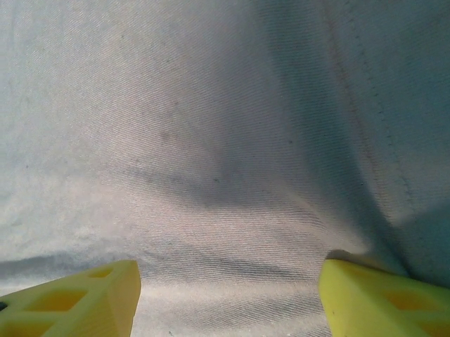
left-right and up-down from the gripper's centerline to the cloth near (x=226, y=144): left 0.002m; up 0.036m
sensor-to-cloth distance: 0.101m
